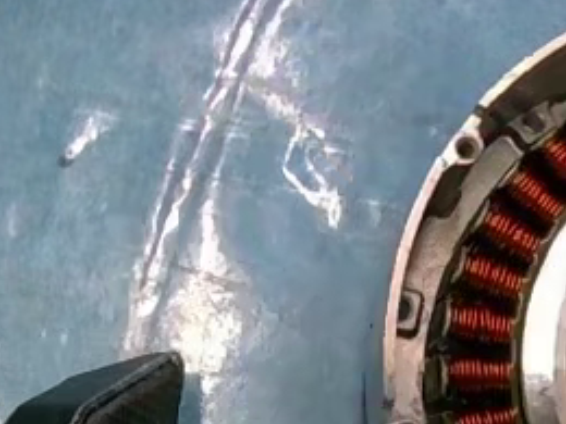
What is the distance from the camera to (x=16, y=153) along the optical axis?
124mm

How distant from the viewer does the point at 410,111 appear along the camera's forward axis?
5.15 inches

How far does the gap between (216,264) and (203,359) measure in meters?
0.014

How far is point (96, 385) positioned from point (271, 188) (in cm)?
4.7

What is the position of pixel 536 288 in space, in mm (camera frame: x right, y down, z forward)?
(30, 9, 100)

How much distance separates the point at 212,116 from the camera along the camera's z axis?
0.422 feet

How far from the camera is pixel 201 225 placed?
125mm

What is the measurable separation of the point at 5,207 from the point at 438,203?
0.059 meters

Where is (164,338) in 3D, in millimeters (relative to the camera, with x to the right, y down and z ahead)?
(-16, 17, 119)

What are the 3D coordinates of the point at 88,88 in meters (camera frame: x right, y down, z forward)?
(-0.027, -0.017, 0.128)

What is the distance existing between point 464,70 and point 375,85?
0.015 m

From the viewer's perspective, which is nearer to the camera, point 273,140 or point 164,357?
point 164,357

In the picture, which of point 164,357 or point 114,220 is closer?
point 164,357

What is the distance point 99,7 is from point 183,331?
0.161ft

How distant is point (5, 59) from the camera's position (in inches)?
5.04

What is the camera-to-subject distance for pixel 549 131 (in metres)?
0.108

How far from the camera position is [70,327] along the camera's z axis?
0.385 ft

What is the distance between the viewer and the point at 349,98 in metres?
0.131

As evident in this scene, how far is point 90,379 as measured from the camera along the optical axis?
89mm

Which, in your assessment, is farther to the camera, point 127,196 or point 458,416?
point 127,196

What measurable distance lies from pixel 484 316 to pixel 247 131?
0.153 ft
